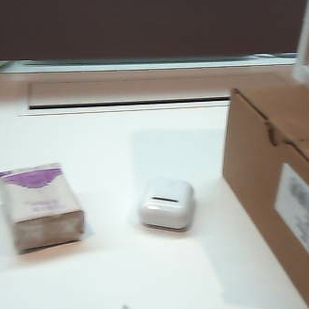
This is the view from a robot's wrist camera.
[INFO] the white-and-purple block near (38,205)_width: 5 centimeters
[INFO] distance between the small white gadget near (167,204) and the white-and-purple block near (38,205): 10 centimeters
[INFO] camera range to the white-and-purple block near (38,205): 32 centimeters
